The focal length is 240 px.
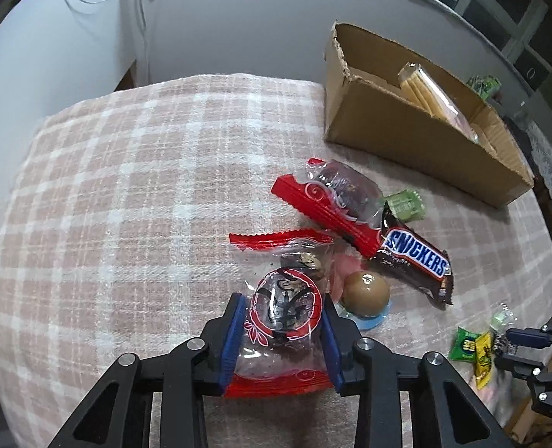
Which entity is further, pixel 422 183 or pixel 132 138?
pixel 422 183

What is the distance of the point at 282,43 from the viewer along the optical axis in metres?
0.493

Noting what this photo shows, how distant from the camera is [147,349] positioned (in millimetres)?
99

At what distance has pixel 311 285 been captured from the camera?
10.3 cm

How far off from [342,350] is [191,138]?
0.166m

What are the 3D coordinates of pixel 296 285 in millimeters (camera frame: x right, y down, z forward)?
(9, 27, 103)

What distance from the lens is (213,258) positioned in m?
0.127

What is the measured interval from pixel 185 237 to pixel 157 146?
0.262 feet

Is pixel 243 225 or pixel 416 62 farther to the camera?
pixel 416 62

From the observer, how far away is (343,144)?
0.583 ft

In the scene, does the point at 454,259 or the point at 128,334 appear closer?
the point at 128,334

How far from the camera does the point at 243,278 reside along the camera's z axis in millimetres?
110

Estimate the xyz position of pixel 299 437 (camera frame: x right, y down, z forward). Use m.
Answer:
(0.012, 0.114, 0.087)

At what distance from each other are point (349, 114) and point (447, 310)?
0.160 meters

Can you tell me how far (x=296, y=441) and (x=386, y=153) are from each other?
21.3cm

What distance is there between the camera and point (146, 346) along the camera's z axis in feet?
0.327

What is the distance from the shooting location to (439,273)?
127mm
